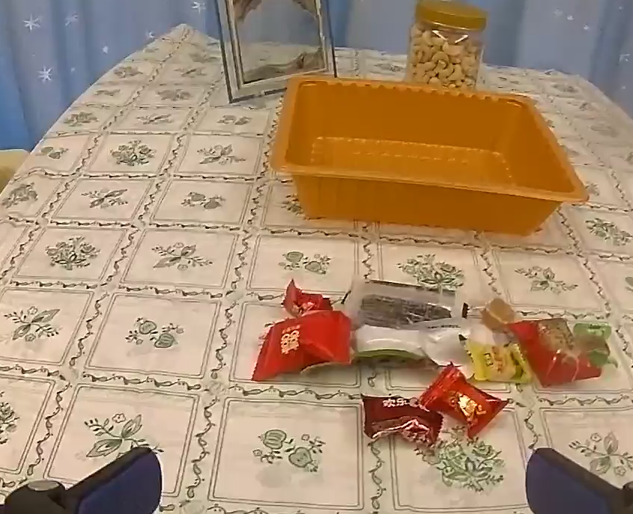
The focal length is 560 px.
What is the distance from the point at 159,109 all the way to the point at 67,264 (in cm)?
30.7

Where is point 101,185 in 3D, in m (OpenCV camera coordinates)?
(-0.216, -0.075, 0.531)

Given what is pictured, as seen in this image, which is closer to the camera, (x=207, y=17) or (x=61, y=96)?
(x=207, y=17)

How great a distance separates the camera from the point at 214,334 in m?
0.377

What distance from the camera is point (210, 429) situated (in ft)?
1.031

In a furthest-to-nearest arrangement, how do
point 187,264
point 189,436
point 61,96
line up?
point 61,96 > point 187,264 > point 189,436

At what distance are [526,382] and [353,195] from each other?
8.22 inches

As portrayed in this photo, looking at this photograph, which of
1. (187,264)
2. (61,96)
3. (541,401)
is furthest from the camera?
(61,96)

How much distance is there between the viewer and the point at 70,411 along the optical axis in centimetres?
31.6

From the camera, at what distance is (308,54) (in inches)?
28.18

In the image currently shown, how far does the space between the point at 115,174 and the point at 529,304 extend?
0.416 meters

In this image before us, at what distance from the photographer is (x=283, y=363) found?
1.116 feet

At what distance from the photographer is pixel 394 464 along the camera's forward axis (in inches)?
11.78

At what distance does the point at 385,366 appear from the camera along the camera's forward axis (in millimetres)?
358

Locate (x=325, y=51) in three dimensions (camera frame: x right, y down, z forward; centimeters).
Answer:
(1.0, -28.4, 73.1)

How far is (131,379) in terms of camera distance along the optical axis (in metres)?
0.341

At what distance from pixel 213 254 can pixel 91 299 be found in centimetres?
10.5

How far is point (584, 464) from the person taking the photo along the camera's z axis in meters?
0.297

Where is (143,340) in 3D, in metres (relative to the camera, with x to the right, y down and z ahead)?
(-0.120, 0.055, 0.369)

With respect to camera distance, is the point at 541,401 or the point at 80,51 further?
the point at 80,51

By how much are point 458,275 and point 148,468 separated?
1.150ft

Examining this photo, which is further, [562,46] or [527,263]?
[562,46]

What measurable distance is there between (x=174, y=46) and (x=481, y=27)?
0.494 m
